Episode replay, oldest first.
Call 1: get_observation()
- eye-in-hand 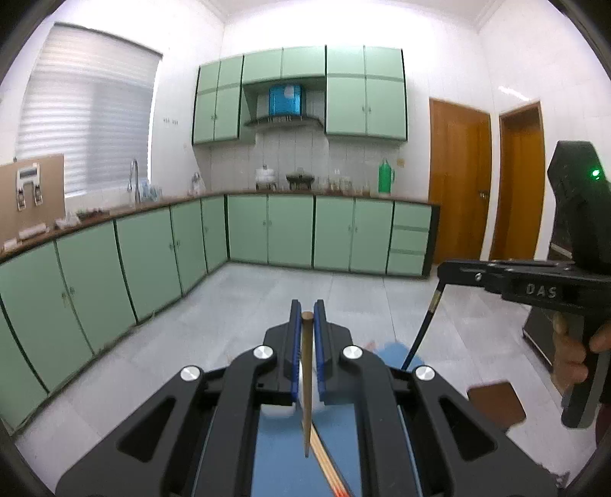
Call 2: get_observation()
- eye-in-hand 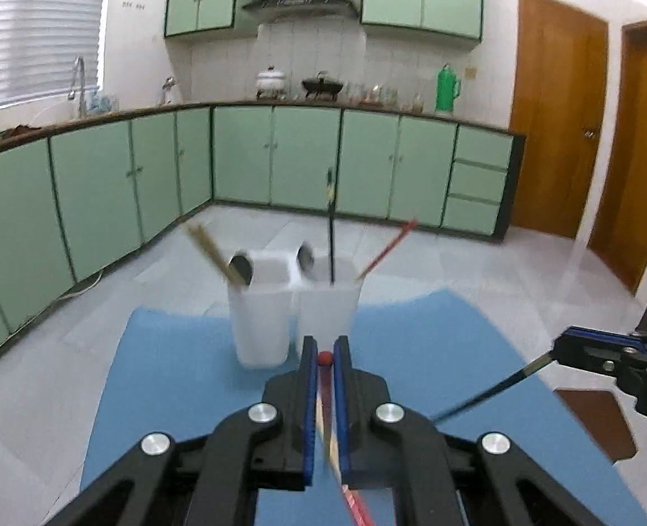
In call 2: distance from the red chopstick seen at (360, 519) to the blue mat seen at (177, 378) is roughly 0.26 m
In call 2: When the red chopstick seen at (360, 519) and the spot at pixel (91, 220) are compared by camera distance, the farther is the spot at pixel (91, 220).
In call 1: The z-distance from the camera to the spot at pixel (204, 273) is 2.03 m.
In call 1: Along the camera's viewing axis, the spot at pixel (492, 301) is 1.66 m out.
